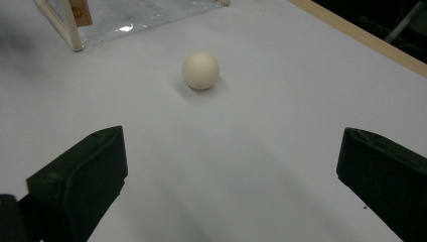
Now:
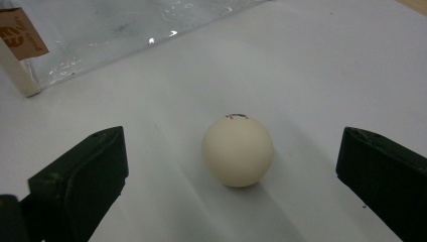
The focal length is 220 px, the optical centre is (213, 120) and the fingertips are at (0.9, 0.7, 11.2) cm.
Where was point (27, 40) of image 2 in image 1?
[84, 15]
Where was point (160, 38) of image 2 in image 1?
[154, 24]
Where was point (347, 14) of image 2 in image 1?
[273, 16]
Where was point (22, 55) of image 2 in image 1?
[79, 24]
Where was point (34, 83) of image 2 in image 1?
[81, 43]
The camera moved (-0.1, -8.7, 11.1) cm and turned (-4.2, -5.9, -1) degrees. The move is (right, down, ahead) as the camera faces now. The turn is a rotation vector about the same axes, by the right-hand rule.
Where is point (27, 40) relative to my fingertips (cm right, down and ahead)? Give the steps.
Same point in image 1: (84, 15)
Lens distortion: small
Corrected for the turn = (84, 15) rotated by (4.2, 5.9, 1) degrees = (111, -1)
Parallax in x = 111 - 27 = 84 px
Pixels from centre = 111 - 213 = -102 px
Depth = (focal length × move right - pixels from centre × move ahead) / parallax = (220 × (-0.1) - (-102) × 11.1) / 84 = (-22 - (-1132.2)) / 84 = 1110.2 / 84 = 13.2 cm
Right of the camera = (x - centre x) × depth / focal length = (27 - 213) × 13.2 / 220 = -11.2 cm
Down from the camera = (y - centre y) × depth / focal length = (40 - 120) × 13.2 / 220 = -4.8 cm
From the fingertips = (right, down, depth) - fingertips = (-11.2, -4.8, 13.2) - (0.9, 0.7, 11.2) = (-12.1, -5.5, 2.0) cm
Would closing now pinch that exact spot? no
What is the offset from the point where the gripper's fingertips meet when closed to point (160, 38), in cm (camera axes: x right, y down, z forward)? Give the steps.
Same point in image 1: (154, 24)
Lens distortion: small
Corrected for the turn = (154, 24) rotated by (4.2, 5.9, 1) degrees = (178, 6)
Parallax in y = 6 - 38 = -32 px
Pixels from centre = 6 - 120 = -114 px
Depth = (focal length × move down - pixels from centre × move ahead) / parallax = (220 × (-8.7) - (-114) × 11.1) / (-32) = (-1914 - (-1265.4)) / (-32) = -648.6 / (-32) = 20.3 cm
Right of the camera = (x - centre x) × depth / focal length = (160 - 213) × 20.3 / 220 = -4.9 cm
Down from the camera = (y - centre y) × depth / focal length = (38 - 120) × 20.3 / 220 = -7.6 cm
From the fingertips = (right, down, depth) - fingertips = (-4.9, -7.6, 20.3) - (0.9, 0.7, 11.2) = (-5.8, -8.3, 9.1) cm
Would closing now pinch that exact spot? no
